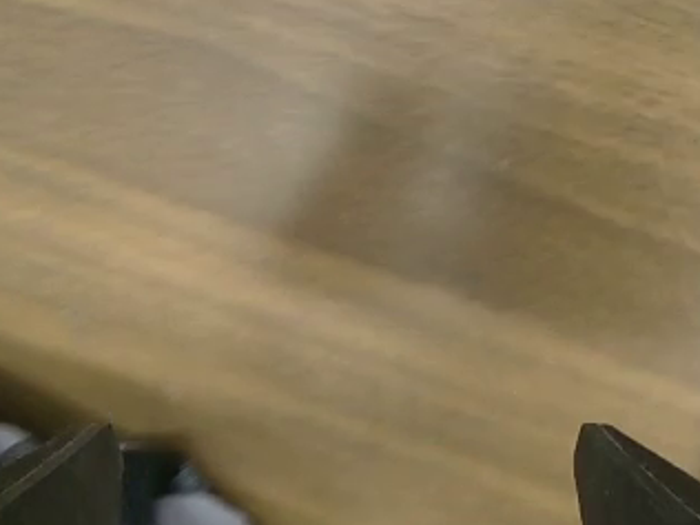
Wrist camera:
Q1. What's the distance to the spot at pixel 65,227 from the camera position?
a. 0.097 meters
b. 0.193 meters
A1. b. 0.193 meters

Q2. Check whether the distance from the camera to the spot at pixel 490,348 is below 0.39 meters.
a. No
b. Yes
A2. b. Yes

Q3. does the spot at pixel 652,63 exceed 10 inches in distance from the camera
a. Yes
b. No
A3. b. No

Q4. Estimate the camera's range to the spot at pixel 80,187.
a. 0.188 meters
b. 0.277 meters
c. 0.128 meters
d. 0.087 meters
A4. a. 0.188 meters

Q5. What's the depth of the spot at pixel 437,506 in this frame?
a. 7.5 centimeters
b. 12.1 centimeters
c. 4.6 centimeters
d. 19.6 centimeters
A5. d. 19.6 centimeters

